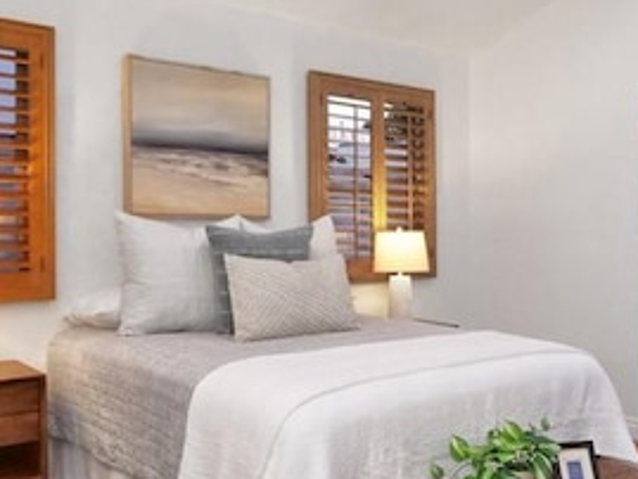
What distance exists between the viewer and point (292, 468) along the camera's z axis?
2336 mm

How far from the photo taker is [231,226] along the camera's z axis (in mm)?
4089

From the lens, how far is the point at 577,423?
2954 mm

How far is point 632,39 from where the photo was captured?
4418 millimetres

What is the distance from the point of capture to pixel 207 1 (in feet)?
14.9

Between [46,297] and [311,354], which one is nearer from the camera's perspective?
[311,354]

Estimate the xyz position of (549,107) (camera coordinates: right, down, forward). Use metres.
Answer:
(1.41, -0.81, 4.96)

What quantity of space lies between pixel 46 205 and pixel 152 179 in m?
0.50

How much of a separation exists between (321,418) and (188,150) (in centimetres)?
236

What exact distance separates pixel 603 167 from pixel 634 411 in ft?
4.61

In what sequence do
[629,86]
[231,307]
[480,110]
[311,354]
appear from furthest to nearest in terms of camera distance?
[480,110], [629,86], [231,307], [311,354]

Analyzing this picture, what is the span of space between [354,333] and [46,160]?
160cm

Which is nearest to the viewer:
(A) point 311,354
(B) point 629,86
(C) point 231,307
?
(A) point 311,354

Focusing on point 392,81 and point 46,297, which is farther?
point 392,81

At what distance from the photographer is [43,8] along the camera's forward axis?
4099 mm

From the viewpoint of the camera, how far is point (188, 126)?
444 cm

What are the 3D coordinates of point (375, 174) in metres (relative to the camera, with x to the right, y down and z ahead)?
(0.36, -0.40, 5.10)

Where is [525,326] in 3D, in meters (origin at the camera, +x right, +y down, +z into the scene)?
(1.31, 0.55, 5.18)

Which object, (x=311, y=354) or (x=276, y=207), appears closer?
(x=311, y=354)

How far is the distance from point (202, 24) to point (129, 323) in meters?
1.68

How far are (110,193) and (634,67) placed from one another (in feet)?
9.21

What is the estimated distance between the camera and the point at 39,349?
412 centimetres

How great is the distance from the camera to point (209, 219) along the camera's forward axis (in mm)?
4538
